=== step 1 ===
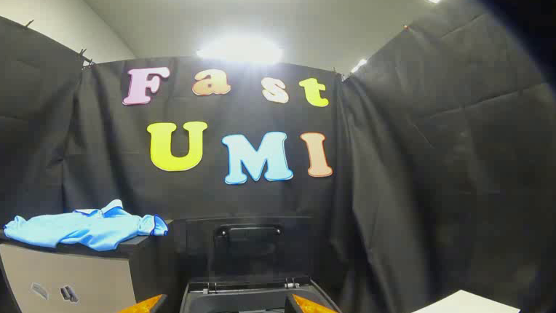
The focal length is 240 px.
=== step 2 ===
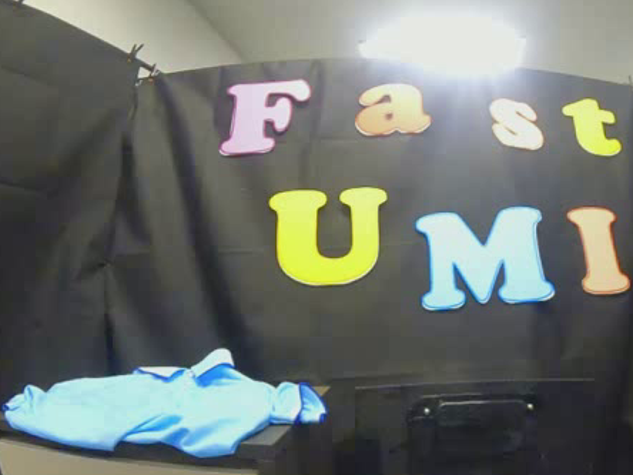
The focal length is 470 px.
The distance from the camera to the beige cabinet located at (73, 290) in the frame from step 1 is 0.23 metres.
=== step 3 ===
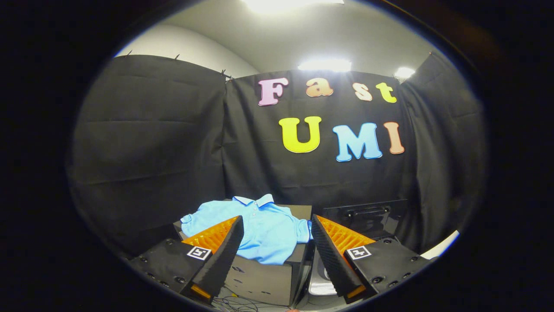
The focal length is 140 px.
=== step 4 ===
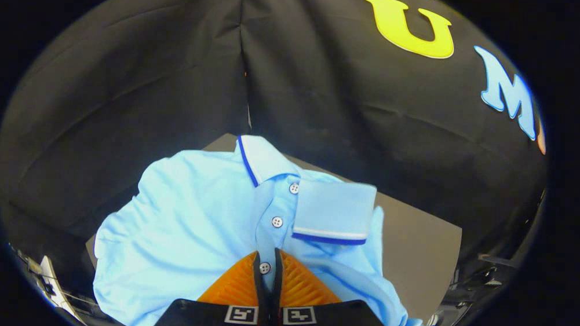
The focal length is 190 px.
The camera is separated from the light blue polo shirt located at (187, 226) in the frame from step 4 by 0.15 metres.
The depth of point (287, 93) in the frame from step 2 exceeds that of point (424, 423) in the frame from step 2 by 0.95 metres.
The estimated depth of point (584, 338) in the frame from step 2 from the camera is 1.11 metres.
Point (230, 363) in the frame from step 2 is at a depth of 0.60 metres.
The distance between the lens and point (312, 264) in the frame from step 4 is 0.12 metres.
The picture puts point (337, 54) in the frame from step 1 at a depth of 3.33 metres.
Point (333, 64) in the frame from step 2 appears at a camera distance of 1.59 metres.
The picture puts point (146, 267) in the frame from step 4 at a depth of 0.11 metres.
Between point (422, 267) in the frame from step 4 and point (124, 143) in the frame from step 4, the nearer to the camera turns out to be point (422, 267) in the frame from step 4.
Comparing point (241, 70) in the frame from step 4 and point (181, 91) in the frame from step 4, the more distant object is point (241, 70) in the frame from step 4.
